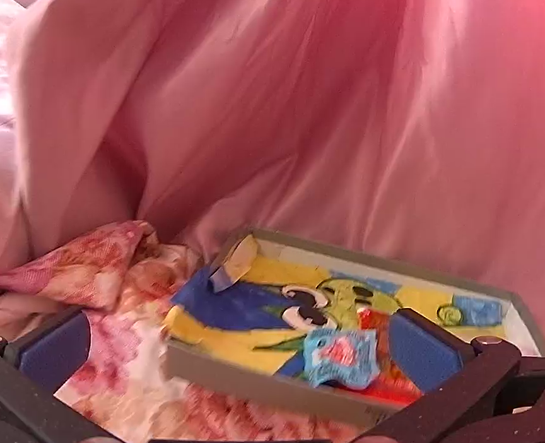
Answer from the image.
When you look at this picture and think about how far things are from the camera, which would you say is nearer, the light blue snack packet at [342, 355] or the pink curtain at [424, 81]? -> light blue snack packet
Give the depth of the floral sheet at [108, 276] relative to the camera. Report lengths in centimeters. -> 42.1
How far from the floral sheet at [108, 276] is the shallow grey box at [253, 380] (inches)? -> 7.1
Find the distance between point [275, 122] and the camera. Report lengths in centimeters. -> 60.4
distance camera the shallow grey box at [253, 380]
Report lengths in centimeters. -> 32.7
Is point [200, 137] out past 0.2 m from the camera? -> yes
